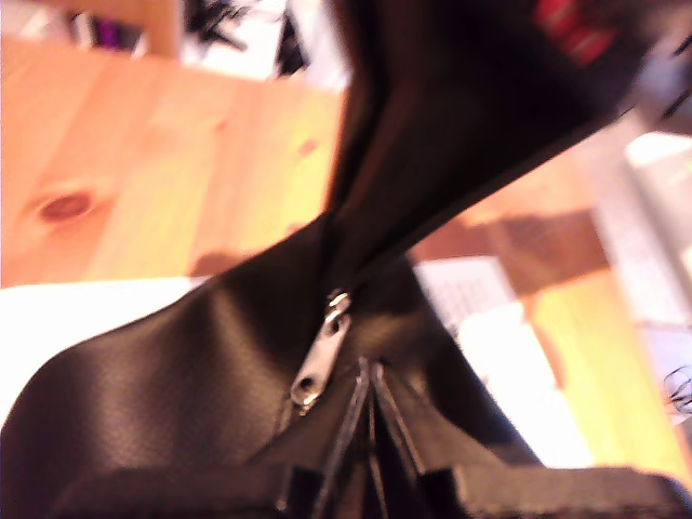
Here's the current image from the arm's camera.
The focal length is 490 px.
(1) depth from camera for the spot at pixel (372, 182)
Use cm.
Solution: It's 12.6 centimetres away.
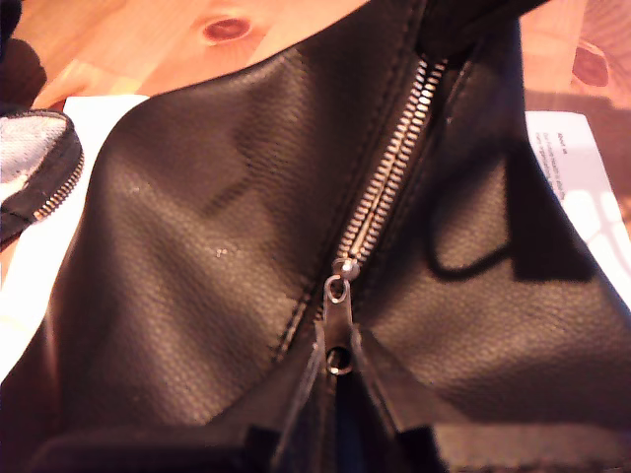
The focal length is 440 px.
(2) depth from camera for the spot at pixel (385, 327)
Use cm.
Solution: It's 13.0 centimetres away.
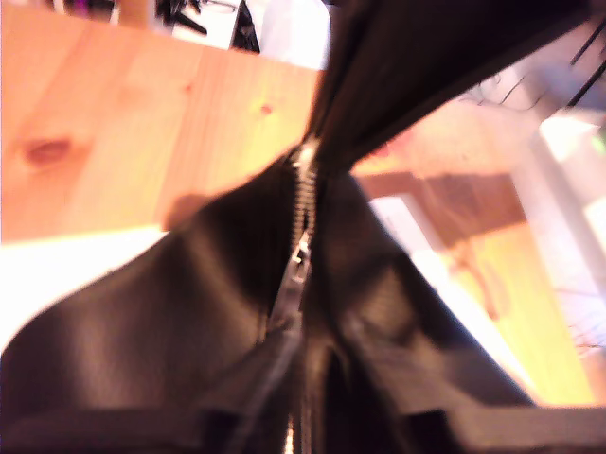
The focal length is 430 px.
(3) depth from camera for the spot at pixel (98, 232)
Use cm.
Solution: It's 24.8 centimetres away.
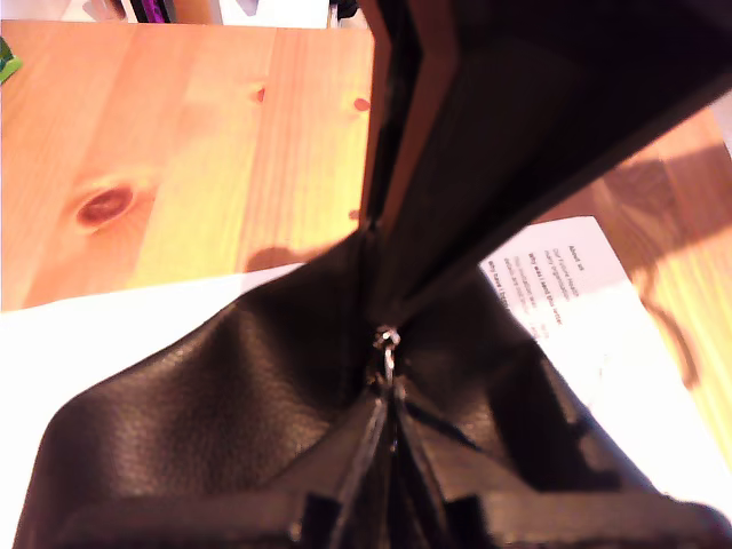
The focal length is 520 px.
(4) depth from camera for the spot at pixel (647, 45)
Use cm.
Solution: It's 8.2 centimetres away.
